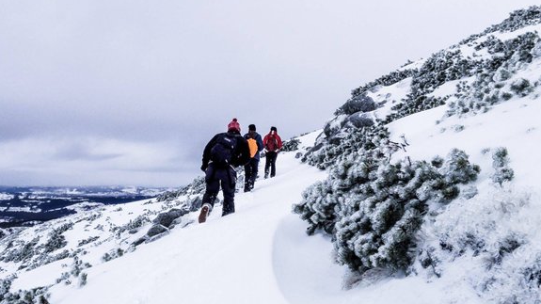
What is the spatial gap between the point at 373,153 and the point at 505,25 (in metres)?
27.7

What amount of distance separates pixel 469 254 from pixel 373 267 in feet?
3.86

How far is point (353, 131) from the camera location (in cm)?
1816

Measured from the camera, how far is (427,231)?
4116 mm

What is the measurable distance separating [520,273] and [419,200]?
1549 millimetres

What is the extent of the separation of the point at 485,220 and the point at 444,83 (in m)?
18.6

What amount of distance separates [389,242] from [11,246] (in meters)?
30.0

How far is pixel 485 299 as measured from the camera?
3133mm

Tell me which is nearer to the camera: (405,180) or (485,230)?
(485,230)

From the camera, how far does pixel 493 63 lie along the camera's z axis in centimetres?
1758

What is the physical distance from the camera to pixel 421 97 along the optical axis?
19.7 m

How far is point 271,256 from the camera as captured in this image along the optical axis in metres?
5.57

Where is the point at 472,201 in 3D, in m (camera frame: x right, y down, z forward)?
(1.99, 0.49, 3.81)

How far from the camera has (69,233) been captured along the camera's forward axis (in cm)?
2196

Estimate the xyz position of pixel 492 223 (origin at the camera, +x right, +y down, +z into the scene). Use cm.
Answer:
(201, 65, 353)

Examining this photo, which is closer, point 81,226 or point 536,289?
point 536,289

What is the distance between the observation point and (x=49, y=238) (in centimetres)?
2233

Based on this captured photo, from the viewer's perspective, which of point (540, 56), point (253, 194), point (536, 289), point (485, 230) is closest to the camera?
point (536, 289)

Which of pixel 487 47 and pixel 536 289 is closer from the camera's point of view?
pixel 536 289

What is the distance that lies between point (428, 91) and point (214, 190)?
1487cm

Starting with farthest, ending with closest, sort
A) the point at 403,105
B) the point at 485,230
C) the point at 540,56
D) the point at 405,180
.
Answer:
the point at 403,105 > the point at 540,56 > the point at 405,180 > the point at 485,230

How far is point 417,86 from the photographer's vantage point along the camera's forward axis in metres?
22.0

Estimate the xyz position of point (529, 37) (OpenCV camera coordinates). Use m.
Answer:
(7.10, -3.18, 10.67)
